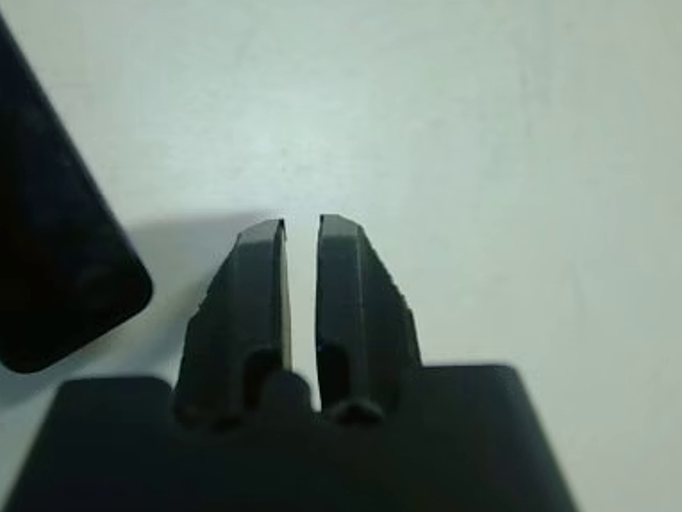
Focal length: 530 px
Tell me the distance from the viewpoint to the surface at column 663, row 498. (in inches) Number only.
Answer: 10.6
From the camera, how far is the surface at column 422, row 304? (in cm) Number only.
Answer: 16.0
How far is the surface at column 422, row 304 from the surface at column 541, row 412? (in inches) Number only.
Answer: 3.1
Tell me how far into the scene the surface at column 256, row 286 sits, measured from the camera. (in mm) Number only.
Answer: 88
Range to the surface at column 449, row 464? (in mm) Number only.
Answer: 54
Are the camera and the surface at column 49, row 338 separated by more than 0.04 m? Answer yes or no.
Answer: yes
